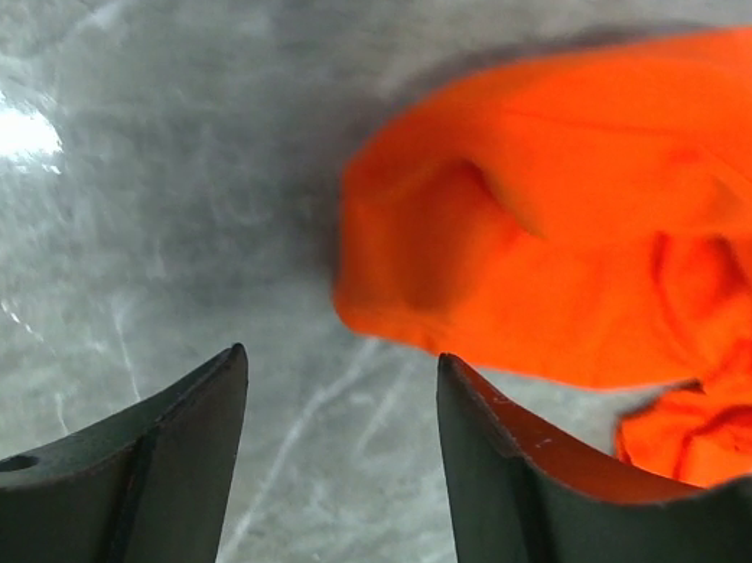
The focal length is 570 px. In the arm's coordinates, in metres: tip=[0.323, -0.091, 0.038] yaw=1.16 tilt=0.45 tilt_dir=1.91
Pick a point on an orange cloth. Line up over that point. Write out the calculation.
Orange cloth: pixel (601, 220)
Spot straight below the gripper: (310, 299)
Offset right in the picture ≈ 0.068 m
Offset up in the picture ≈ 0.035 m
Picture right, in the arm's axes = (cos(yaw), sin(yaw)) = (cos(1.16), sin(1.16)) = (0.399, 0.917)
Picture up, in the arm's axes = (-sin(yaw), cos(yaw)) = (-0.917, 0.399)
Move = offset right × picture right + offset up × picture up = 0.068 × (0.399, 0.917) + 0.035 × (-0.917, 0.399) = (-0.005, 0.076) m
New position = tip + move = (0.323, -0.091) + (-0.005, 0.076) = (0.318, -0.015) m
Length of the move = √((-0.005)² + 0.076²) = 0.076 m
Lined up before the move (within 0.02 m)? 0.076 ≥ 0.02, so no
